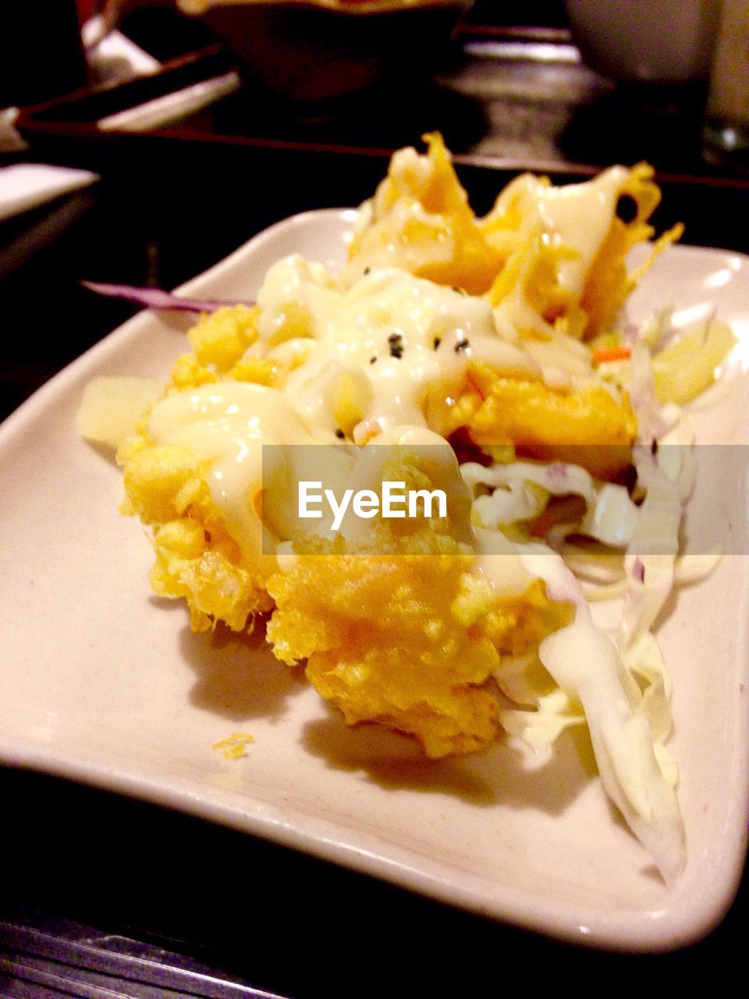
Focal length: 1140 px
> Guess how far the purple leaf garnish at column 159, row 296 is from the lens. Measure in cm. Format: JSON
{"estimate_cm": 26}
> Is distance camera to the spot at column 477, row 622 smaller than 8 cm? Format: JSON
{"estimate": false}
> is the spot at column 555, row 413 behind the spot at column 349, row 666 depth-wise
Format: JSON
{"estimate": true}
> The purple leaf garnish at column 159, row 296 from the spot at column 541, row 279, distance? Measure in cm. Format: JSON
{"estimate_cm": 9}
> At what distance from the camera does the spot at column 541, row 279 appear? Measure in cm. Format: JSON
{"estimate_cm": 24}
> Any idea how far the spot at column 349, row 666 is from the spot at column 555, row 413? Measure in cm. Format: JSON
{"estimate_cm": 7}
